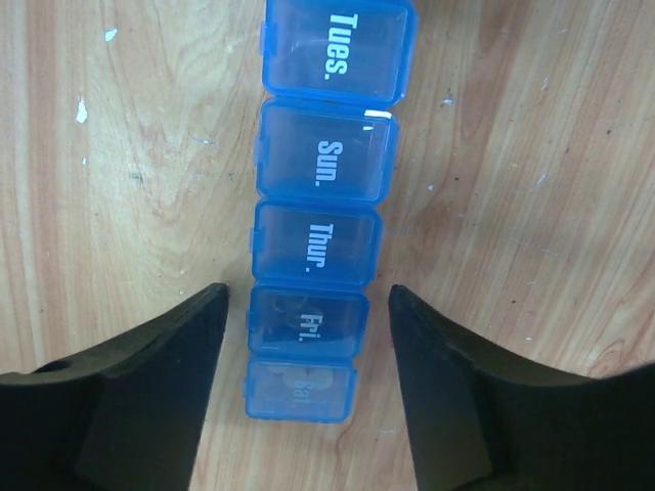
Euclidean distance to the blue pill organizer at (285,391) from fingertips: 3 cm.
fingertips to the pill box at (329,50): 8 cm.
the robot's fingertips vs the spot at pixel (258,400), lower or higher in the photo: Higher.
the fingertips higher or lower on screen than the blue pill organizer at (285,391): Higher.
